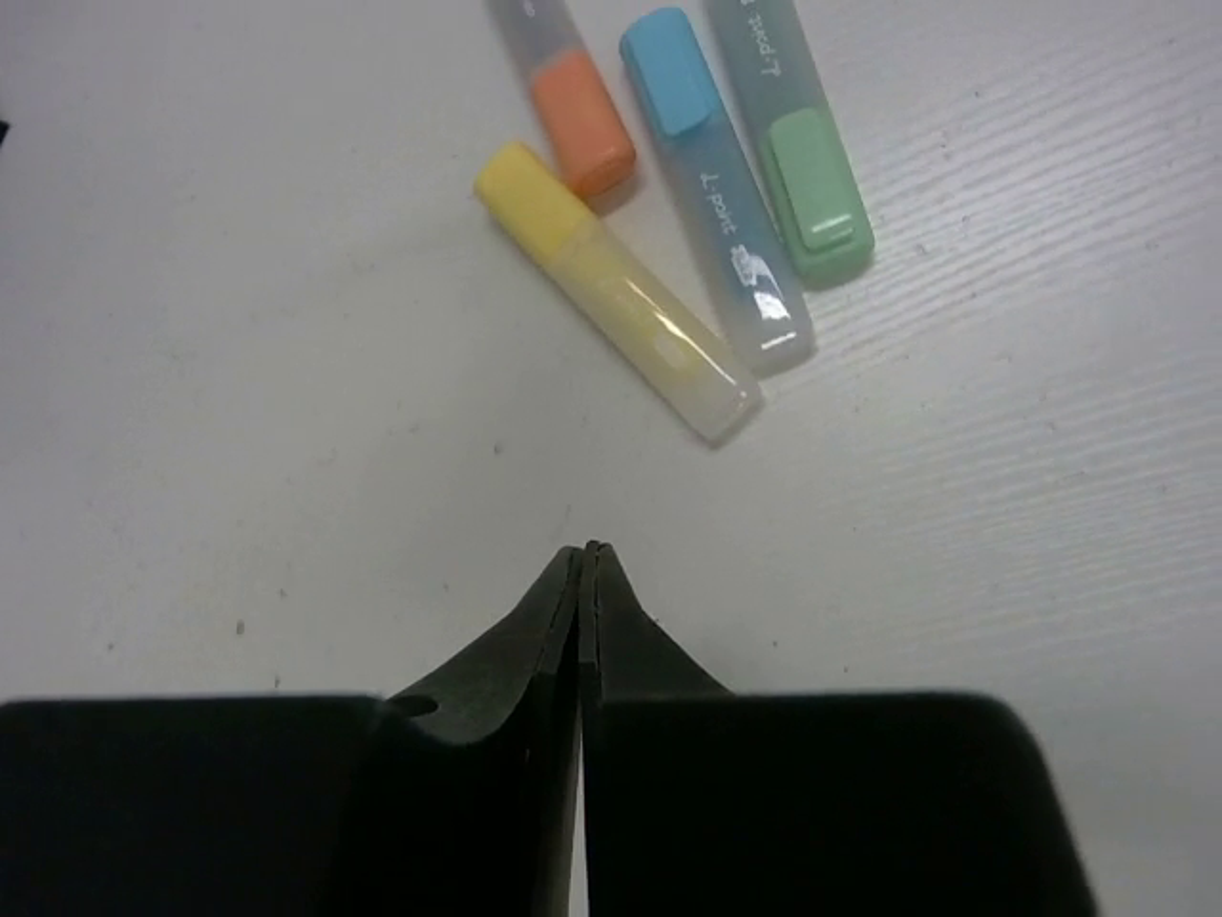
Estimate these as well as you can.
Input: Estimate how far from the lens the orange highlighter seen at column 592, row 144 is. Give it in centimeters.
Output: 23.2
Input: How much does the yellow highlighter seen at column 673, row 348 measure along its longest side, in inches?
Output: 4.6
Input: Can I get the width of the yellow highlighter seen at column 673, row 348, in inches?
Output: 0.9
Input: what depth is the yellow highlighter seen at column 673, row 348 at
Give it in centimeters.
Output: 22.4
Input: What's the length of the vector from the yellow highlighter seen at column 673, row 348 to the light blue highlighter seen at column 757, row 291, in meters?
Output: 0.029
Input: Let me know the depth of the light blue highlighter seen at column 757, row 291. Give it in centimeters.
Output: 21.7
